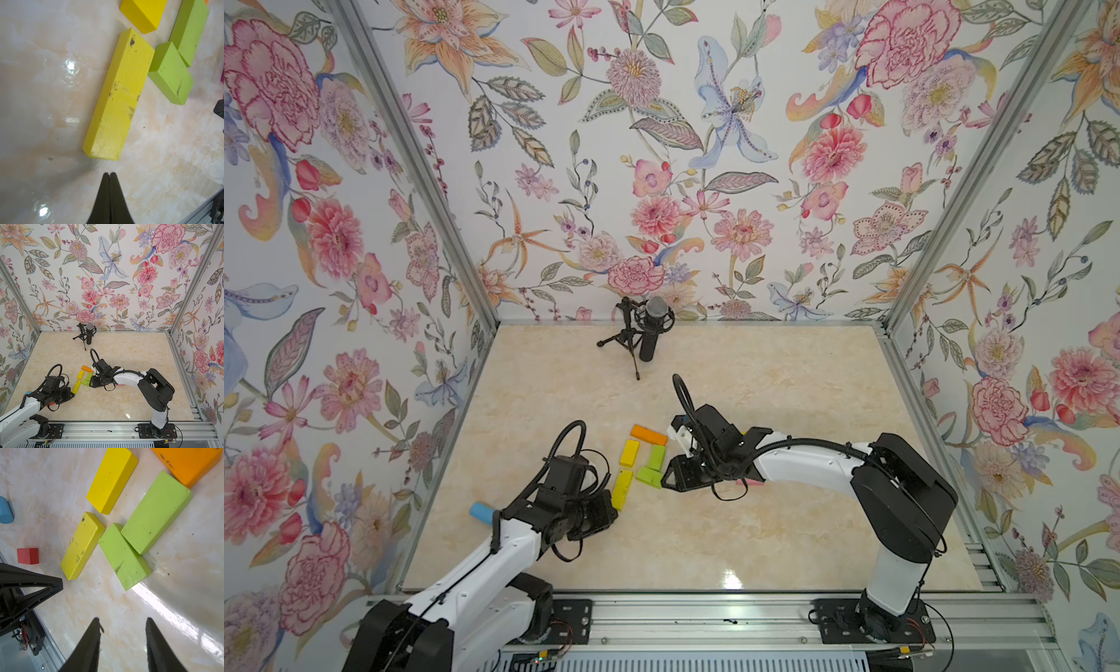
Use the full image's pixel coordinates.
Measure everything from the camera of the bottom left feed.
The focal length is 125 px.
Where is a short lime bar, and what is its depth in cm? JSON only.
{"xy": [124, 556], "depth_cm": 12.4}
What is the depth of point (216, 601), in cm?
10.0
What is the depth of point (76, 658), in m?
0.06
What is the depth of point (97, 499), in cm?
13.7
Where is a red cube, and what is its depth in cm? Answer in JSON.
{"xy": [28, 555], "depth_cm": 24.1}
